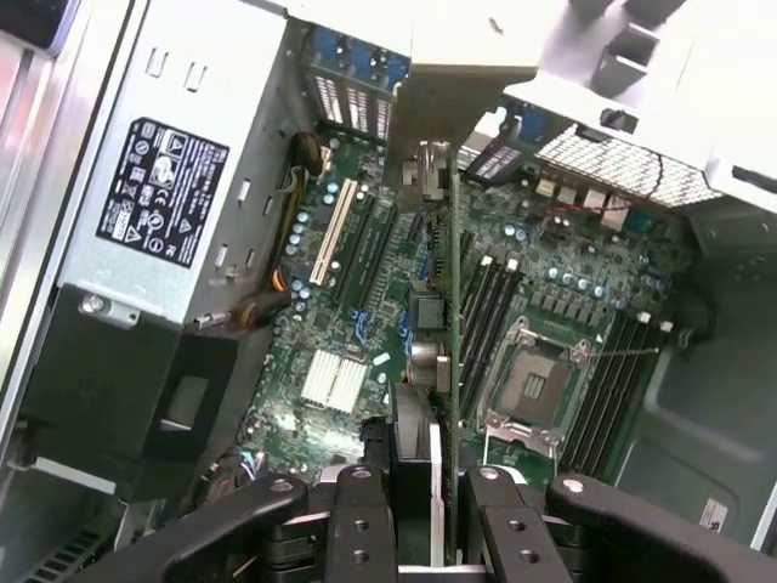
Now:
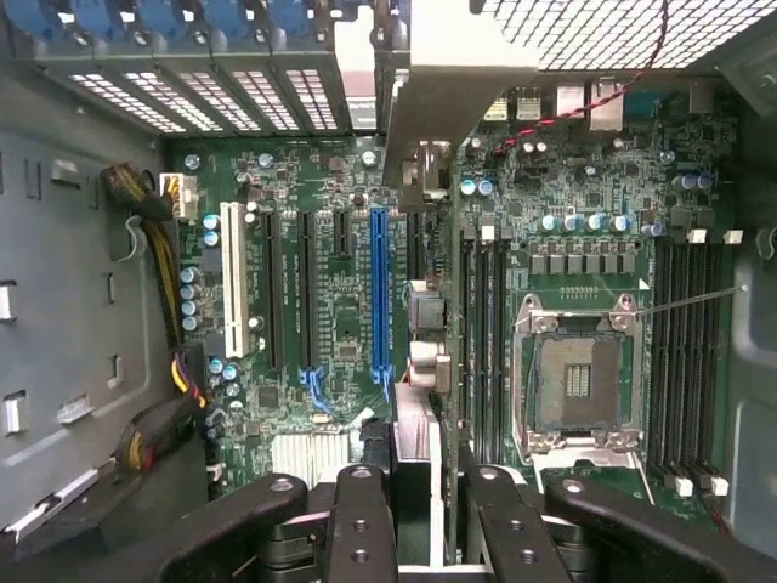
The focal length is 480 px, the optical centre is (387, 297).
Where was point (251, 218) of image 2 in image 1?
[361, 196]
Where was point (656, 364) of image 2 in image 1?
[589, 394]
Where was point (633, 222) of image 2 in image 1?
[607, 294]
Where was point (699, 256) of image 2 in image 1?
[642, 332]
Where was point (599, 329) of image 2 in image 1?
[560, 356]
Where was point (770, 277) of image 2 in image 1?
[682, 362]
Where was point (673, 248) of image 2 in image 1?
[626, 320]
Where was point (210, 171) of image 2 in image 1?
[343, 154]
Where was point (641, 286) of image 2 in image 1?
[597, 338]
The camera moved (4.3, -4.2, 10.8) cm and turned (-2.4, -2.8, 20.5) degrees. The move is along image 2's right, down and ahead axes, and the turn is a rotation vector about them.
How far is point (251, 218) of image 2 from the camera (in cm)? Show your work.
Same point in image 1: (361, 196)
Lens distortion: small
Without the rotation = (361, 196) rotated by (2.4, 2.8, -20.5) degrees = (346, 187)
Disparity in x = 346 - 251 = 95 px
Pixels from centre = 346 - 387 = -41 px
Depth = (focal length * move right - pixels from centre * move ahead) / disparity = (480 * 4.3 - (-41) * 10.8) / 95 = (2064 - (-442.8)) / 95 = 2506.8 / 95 = 26.4 cm
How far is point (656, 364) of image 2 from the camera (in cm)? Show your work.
Same point in image 1: (589, 394)
Lens distortion: small
Without the rotation = (589, 394) rotated by (2.4, 2.8, -20.5) degrees = (634, 293)
Disparity in y = 293 - 364 = -71 px
Pixels from centre = 293 - 297 = -4 px
Depth = (focal length * move down - pixels from centre * move ahead) / disparity = (480 * (-4.2) - (-4) * 10.8) / (-71) = (-2016 - (-43.2)) / (-71) = -1972.8 / (-71) = 27.8 cm
